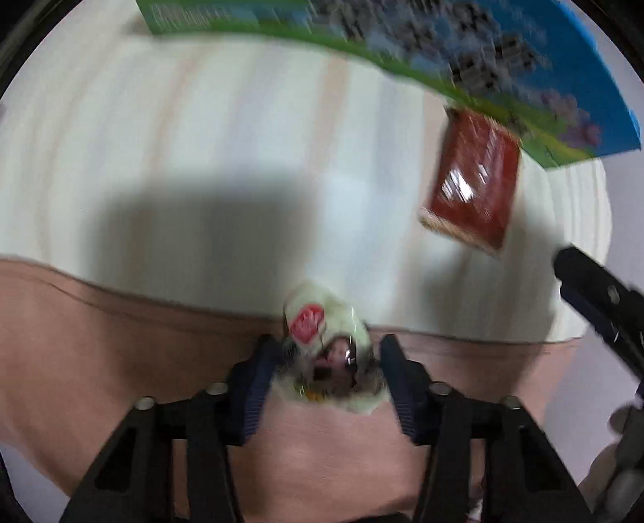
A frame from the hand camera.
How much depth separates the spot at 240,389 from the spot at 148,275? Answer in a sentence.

The spot at 148,275 is more remote from the camera than the spot at 240,389 by 2.4 centimeters.

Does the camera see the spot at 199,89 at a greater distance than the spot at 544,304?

no

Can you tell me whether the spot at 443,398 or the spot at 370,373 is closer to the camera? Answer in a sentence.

Between the spot at 443,398 and the spot at 370,373, the one that comes first in depth is the spot at 443,398.

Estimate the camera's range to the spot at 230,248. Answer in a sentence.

The scene depth at the spot at 230,248 is 10.6 centimeters.

